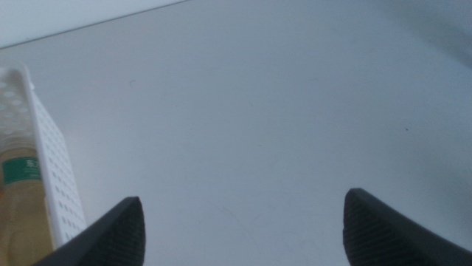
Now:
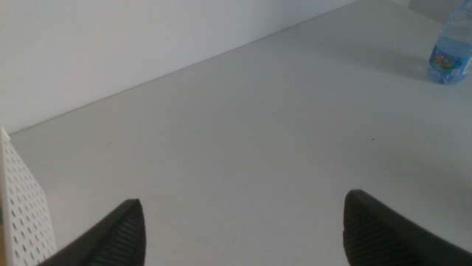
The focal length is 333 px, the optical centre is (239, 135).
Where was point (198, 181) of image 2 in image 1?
[228, 147]
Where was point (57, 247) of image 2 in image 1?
[81, 199]
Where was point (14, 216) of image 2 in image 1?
[51, 190]
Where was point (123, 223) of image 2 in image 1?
on the gripper
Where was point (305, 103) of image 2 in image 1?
[345, 71]
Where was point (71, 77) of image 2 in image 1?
out of view
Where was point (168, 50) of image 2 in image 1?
out of view
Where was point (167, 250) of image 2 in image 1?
[196, 219]
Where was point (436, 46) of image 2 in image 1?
out of view
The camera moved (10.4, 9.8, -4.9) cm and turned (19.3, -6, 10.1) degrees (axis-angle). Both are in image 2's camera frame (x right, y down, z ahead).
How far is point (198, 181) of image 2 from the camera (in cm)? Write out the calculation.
Match in image 1: (228, 147)
Lens distortion: small
Without the rotation = (228, 147) rotated by (-19.3, 6, -10.1) degrees = (276, 264)
Parallax in y = 264 − 181 = 83 px
Pixels from centre = 264 − 135 = 129 px
Depth = (focal length × move down − pixels from centre × move ahead) / parallax = (333 × 9.8 − 129 × (-4.9)) / 83 = (3263.4 − (-632.1)) / 83 = 3895.5 / 83 = 46.9 cm
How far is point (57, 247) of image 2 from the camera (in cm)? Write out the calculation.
Match in image 1: (81, 199)
Lens distortion: small
Without the rotation = (81, 199) rotated by (-19.3, 6, -10.1) degrees = (128, 350)
Parallax in y = 350 − 247 = 103 px
Pixels from centre = 350 − 135 = 215 px
Depth = (focal length × move down − pixels from centre × move ahead) / parallax = (333 × 9.8 − 215 × (-4.9)) / 103 = (3263.4 − (-1053.5)) / 103 = 4316.9 / 103 = 41.9 cm
